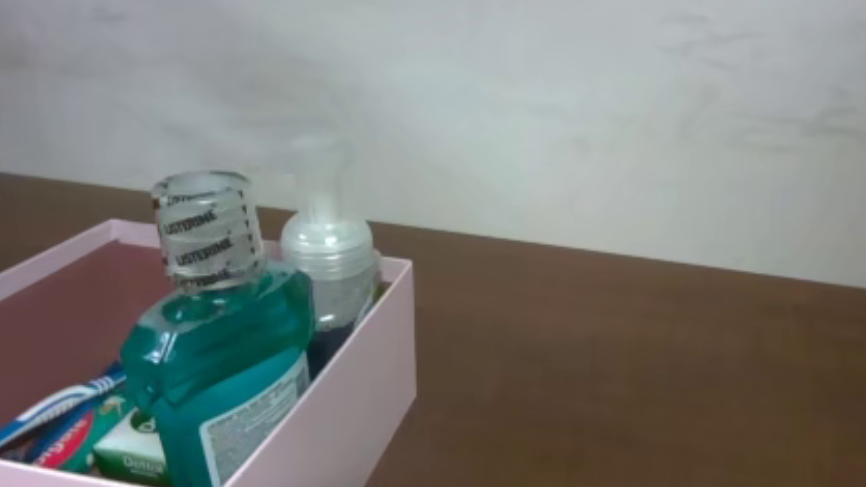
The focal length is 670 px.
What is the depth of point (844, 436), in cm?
40.6
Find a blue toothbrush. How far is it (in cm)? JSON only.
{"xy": [71, 396], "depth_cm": 36.3}
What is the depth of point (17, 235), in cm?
59.5
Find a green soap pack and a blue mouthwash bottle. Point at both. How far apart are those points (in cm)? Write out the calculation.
Green soap pack: at (131, 452), depth ~ 32.5 cm
Blue mouthwash bottle: at (214, 355), depth ~ 23.4 cm
Offset in the image plane ~ 9.8 cm
Depth offset = 32.5 - 23.4 = 9.1 cm
Distance = sqrt(offset in the image plane**2 + depth offset**2) = sqrt(9.8**2 + 9.1**2) = 13.4 cm
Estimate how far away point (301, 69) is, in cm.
61.6
